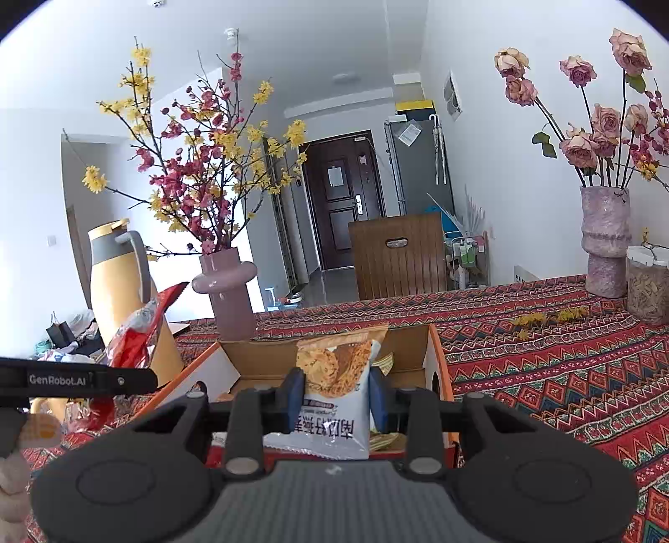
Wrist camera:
**Which is nearer to us in this shot, point [457, 112] or point [281, 421]? Answer in a sentence.**
That's point [281, 421].

**Which is nearer to us in this shot, point [342, 135] or point [171, 373]? Answer in a sentence.**
That's point [171, 373].

**Which is nearer to us in this shot, point [556, 348] or point [294, 90]? Answer in a sentence.**
That's point [556, 348].

